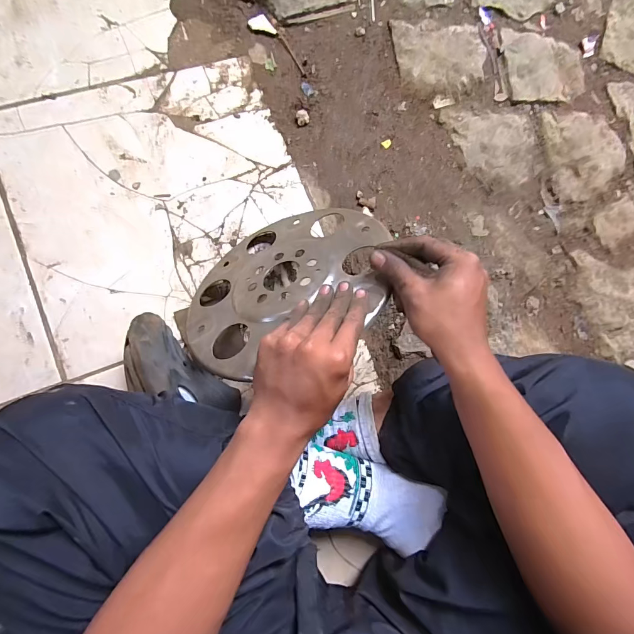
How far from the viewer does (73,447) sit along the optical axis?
28.5 centimetres

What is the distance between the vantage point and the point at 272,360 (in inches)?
11.85

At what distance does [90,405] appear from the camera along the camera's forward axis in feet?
1.020

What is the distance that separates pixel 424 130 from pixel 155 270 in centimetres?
48.5

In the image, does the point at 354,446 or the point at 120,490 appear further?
the point at 354,446

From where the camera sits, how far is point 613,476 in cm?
32.4

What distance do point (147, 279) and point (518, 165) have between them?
618mm

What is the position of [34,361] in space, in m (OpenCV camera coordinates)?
(-0.370, 0.059, 0.468)

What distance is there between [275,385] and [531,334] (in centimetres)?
46.7

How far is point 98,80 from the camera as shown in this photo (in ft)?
1.731

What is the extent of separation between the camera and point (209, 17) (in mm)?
565

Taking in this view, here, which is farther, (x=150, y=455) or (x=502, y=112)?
(x=502, y=112)

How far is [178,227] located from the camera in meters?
0.517

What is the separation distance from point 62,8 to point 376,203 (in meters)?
0.549

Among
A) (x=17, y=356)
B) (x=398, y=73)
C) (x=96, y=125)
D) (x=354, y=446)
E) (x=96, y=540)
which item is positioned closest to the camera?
(x=96, y=540)

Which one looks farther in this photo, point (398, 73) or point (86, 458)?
point (398, 73)

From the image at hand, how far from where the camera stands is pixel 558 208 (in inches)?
23.83

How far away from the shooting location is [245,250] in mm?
500

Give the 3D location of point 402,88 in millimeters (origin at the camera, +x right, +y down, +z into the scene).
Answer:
(143, -381, 596)

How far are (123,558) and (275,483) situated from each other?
0.128m

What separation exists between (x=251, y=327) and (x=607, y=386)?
0.373 m

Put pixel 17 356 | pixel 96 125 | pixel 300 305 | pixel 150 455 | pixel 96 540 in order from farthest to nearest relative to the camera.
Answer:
pixel 96 125
pixel 17 356
pixel 300 305
pixel 150 455
pixel 96 540

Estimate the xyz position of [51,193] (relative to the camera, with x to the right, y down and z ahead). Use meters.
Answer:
(-0.372, -0.174, 0.500)
